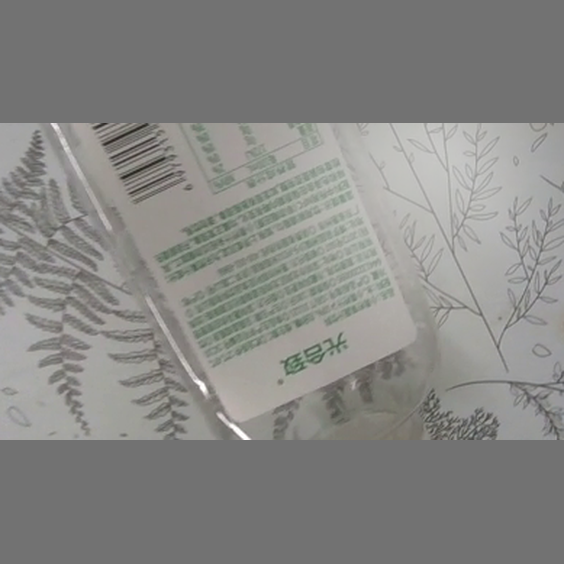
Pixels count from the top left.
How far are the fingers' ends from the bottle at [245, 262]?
About 5.1 centimetres from the bottle at [245, 262].
